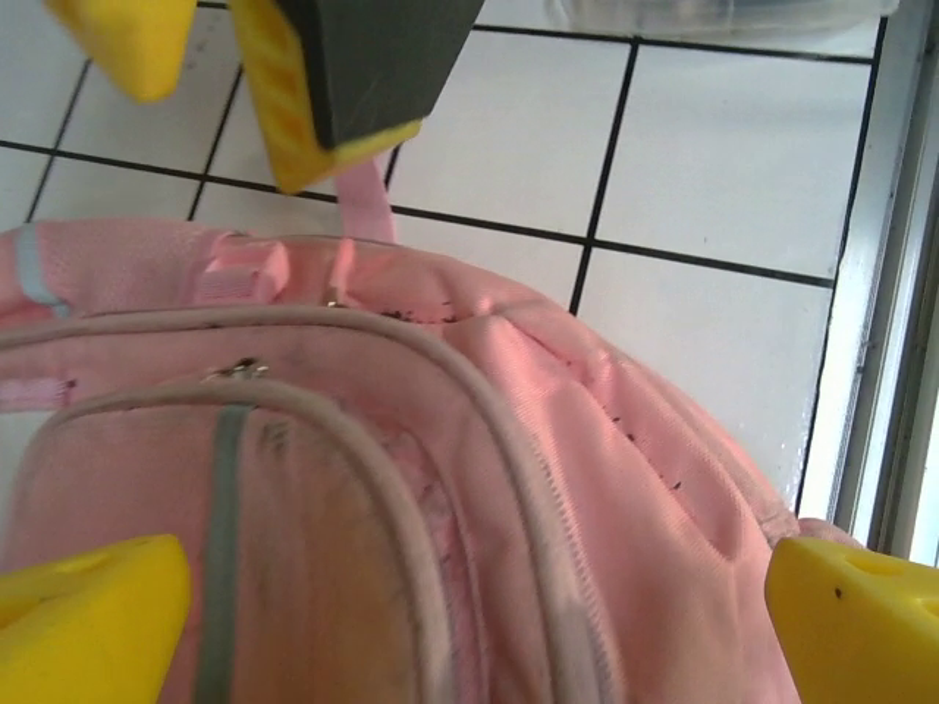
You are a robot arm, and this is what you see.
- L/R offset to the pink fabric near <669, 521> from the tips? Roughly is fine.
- Right: 4 cm.
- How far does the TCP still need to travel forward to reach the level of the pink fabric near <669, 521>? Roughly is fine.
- 3 cm.
